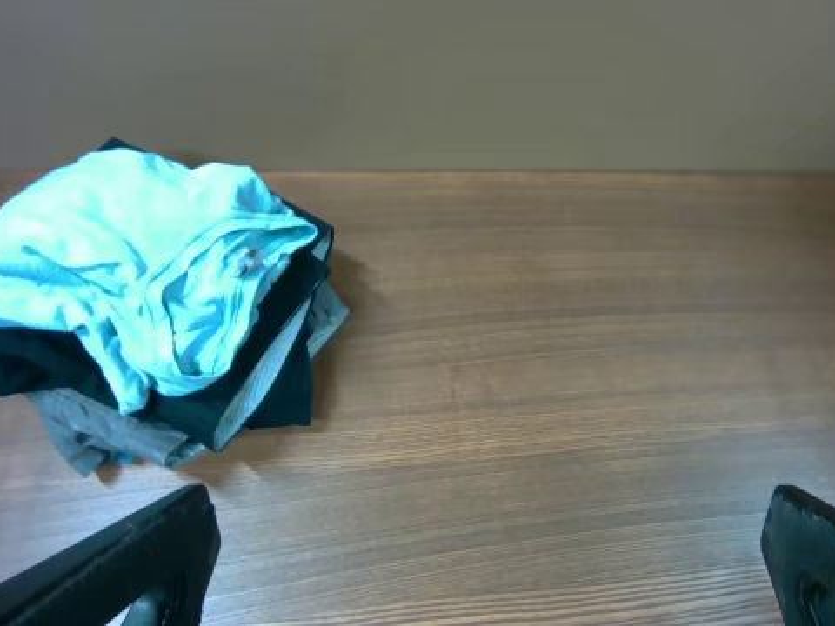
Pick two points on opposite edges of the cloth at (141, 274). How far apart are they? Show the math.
Actual size ≈ 20.2 cm
Edges: (22, 193), (241, 343)
Size in the image = sqrt((241 - 22)^2 + (343 - 193)^2) = 265 px
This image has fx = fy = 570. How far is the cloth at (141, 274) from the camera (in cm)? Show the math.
Depth = focal length * actual size / size in the image = 570 * 20.2 / 265 = 43.4 cm
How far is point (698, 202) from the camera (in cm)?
76.7
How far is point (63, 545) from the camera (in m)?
0.461
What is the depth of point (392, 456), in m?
0.535
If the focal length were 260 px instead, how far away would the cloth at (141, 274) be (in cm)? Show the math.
Depth = focal length * actual size / size in the image = 260 * 20.2 / 265 = 19.8 cm
